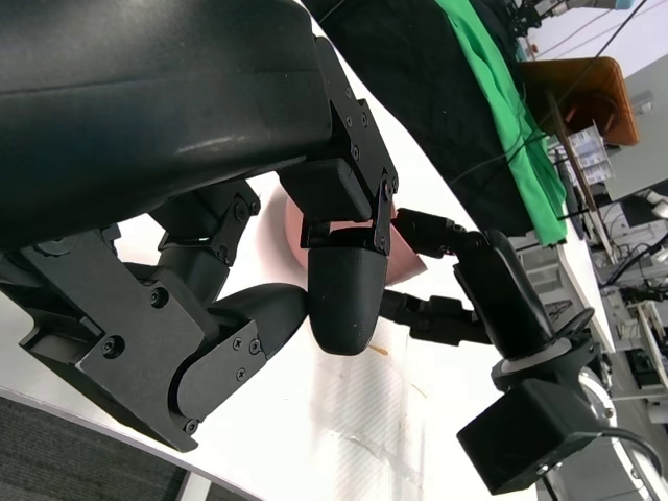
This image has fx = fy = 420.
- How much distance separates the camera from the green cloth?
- 87.5 centimetres.
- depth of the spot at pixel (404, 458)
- 37.8 centimetres.
